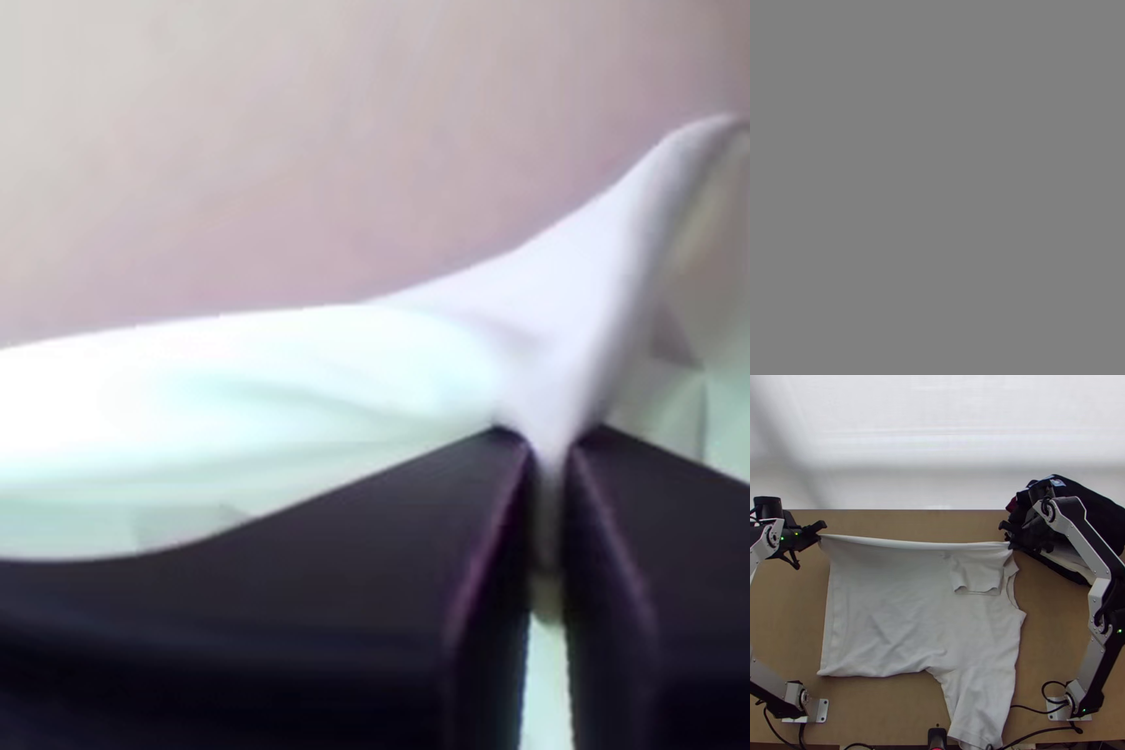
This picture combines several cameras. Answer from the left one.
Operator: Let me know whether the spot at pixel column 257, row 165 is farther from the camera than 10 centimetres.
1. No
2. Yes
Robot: 2. Yes
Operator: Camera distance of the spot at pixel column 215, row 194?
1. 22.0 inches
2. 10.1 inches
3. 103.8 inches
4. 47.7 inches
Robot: 2. 10.1 inches
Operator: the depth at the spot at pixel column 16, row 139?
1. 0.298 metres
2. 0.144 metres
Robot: 1. 0.298 metres
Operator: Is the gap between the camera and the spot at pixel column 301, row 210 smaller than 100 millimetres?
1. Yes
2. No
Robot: 2. No
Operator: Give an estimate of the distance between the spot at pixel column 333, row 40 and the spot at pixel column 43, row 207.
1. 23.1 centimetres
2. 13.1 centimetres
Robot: 2. 13.1 centimetres
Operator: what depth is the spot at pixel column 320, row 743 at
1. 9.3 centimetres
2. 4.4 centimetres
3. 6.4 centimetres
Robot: 2. 4.4 centimetres
